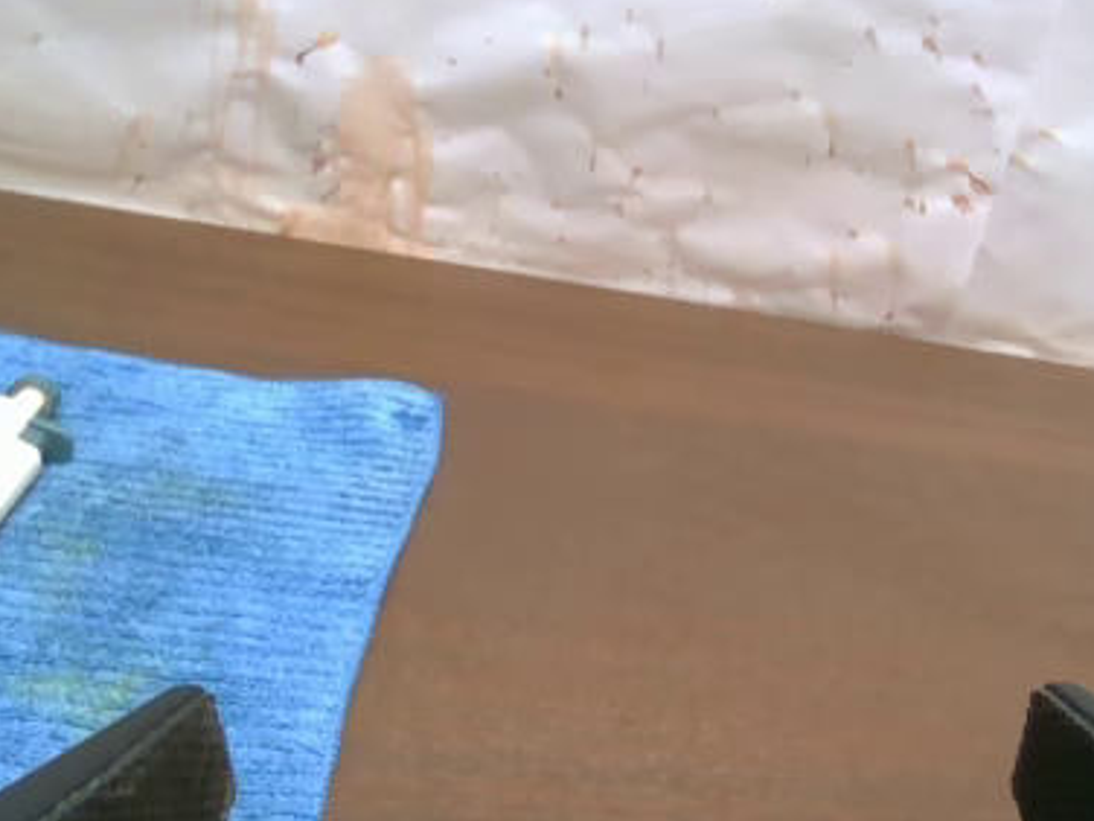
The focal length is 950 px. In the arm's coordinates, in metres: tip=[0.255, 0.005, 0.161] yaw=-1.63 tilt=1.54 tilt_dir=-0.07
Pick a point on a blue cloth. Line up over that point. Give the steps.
Blue cloth: pixel (184, 566)
Spot straight below the gripper: below the image
Gap right in the image: about -0.133 m
Gap up in the image: about 0.190 m
Image right, in the arm's axes = (cos(yaw), sin(yaw)) = (cos(-1.63), sin(-1.63)) = (-0.059, -0.998)
Image up, in the arm's axes = (-sin(yaw), cos(yaw)) = (0.998, -0.059)
Move = gap right * image right + gap up * image up = -0.133 * (-0.059, -0.998) + 0.190 * (0.998, -0.059) = (0.197, 0.122) m
Goal = tip + move = (0.255, 0.005) + (0.197, 0.122) = (0.452, 0.127) m
Distance to move = sqrt(0.197^2 + 0.122^2) = 0.232 m
Already lined up (within 0.02 m)? 0.232 >= 0.02, so no
